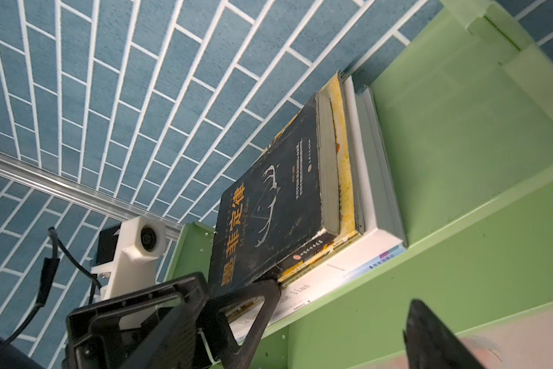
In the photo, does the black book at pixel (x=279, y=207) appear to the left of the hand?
yes
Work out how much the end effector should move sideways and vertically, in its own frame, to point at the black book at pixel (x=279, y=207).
0.013 metres to the left, 0.089 metres down.
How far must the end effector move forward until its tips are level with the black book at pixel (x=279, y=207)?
Approx. 0.164 metres.
